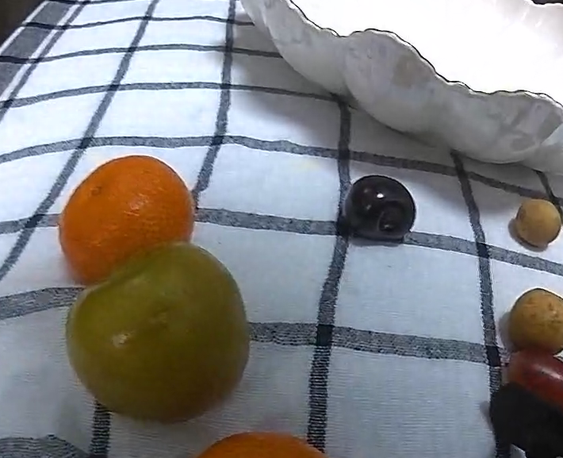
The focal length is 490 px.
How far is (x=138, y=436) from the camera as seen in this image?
0.404 ft

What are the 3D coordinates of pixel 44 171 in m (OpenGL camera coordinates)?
(-0.103, 0.031, -0.200)

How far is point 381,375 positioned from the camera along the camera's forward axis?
148mm

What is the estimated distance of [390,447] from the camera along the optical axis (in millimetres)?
130

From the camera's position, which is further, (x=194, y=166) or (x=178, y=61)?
(x=178, y=61)

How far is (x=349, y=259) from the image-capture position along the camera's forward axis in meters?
0.184

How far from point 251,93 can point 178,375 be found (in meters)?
0.192

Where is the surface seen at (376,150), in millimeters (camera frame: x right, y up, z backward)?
(47, 41, -241)

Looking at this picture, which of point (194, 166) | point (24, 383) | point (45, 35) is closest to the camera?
point (24, 383)

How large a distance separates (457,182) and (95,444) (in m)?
0.199

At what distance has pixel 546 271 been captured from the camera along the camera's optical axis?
0.654 feet

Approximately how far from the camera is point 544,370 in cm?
14.5

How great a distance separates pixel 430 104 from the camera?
0.196 metres

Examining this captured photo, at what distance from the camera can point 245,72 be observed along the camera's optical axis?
10.98 inches

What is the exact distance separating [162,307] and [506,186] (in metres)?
0.203

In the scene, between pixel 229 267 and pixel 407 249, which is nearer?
pixel 229 267

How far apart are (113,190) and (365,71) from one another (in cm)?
11.5

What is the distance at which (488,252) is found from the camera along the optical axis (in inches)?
7.88

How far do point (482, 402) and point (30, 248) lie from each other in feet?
0.561

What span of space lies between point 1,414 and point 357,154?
189 mm

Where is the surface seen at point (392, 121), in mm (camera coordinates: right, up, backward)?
(51, 52, -221)

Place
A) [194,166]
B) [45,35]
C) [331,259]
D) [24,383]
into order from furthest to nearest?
[45,35]
[194,166]
[331,259]
[24,383]

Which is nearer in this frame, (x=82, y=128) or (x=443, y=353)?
(x=443, y=353)
